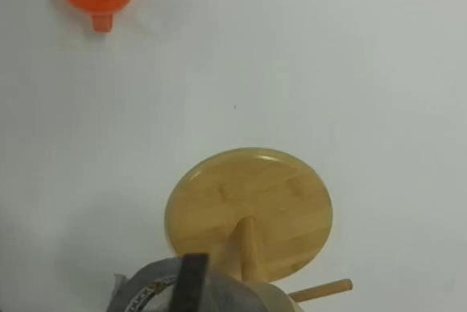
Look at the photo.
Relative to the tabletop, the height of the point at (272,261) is 0.6 inches.
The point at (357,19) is 0.0 inches above the tabletop.
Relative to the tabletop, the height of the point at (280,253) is 0.6 inches.
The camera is 18.8 inches above the tabletop.
